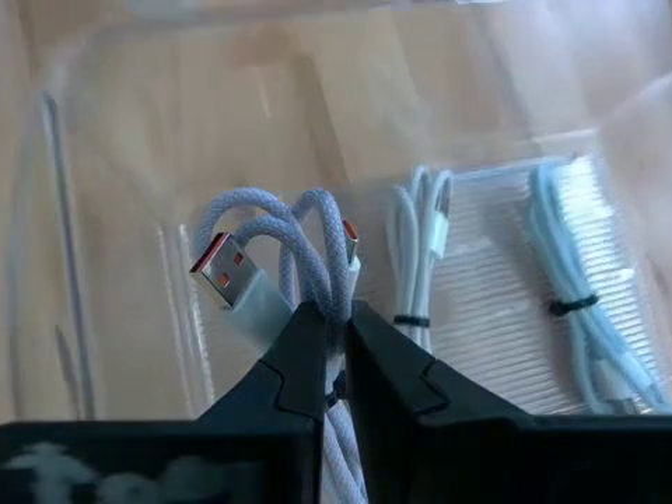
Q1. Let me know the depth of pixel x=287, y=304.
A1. 113 millimeters

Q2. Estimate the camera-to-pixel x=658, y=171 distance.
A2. 238 millimeters

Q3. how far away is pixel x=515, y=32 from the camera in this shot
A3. 234 millimeters

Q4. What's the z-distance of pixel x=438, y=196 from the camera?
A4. 194 millimeters

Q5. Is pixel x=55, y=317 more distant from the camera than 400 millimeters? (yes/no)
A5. no

